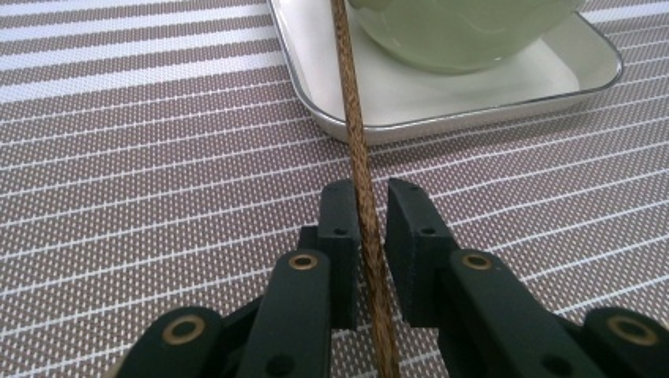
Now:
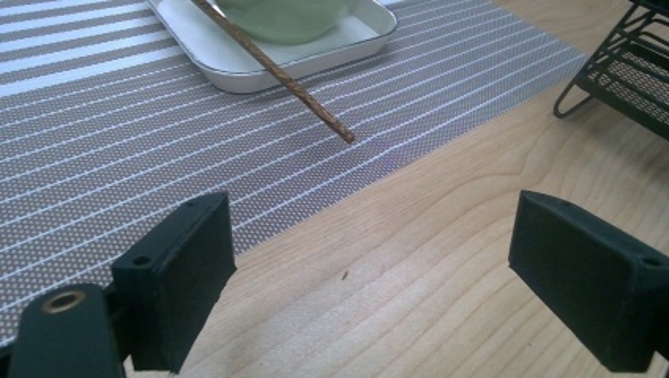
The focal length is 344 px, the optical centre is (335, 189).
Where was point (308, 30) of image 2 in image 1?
[470, 60]
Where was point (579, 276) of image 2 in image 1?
on the gripper
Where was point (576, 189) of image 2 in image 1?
out of view
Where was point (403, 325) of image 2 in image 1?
out of view
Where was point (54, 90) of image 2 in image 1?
[119, 95]
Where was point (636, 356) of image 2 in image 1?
on the gripper
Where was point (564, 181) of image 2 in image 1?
out of view
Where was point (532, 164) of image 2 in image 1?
out of view
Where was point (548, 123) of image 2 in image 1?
out of view
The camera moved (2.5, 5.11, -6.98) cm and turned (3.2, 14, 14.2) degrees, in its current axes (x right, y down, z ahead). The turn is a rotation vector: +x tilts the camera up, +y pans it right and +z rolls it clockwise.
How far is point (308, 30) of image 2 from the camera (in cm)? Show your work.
In image 1: (470, 60)
Lens distortion: small
Corrected for the turn = (470, 60) rotated by (-3.2, -14, -14.2) degrees = (349, 70)
Disparity in x = 349 - 308 = 41 px
Pixels from centre = 349 - 335 = 14 px
Depth = (focal length × move right - pixels from centre × move ahead) / disparity = (344 × 2.5 - 14 × (-6.98)) / 41 = (860 - (-97.72)) / 41 = 957.72 / 41 = 23.4 cm
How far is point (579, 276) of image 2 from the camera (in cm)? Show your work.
In image 1: it moves with the camera, so can't triangulate
Depth by eye ≈ 6.6 cm
